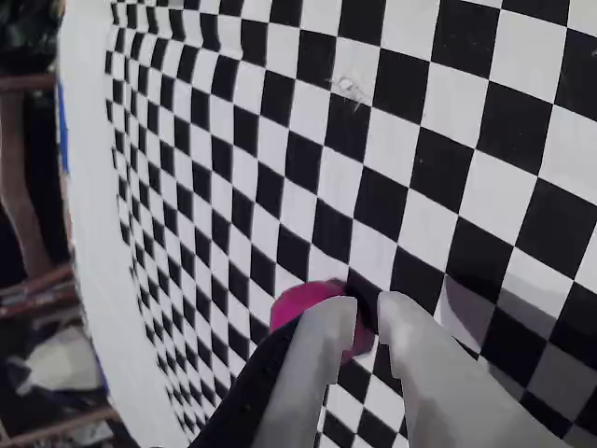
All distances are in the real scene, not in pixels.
The vector from pixel (383, 41) to pixel (199, 129) has a length of 5.1 in.
In camera coordinates, pixel (383, 41) has a depth of 5.9 in.
Between pixel (199, 129) and pixel (585, 221), the nearer to the camera turns out to be pixel (585, 221).
In this image, the depth of pixel (104, 204) is roughly 17.0 in.
Pixel (59, 334) sits 48.2 in from the camera.
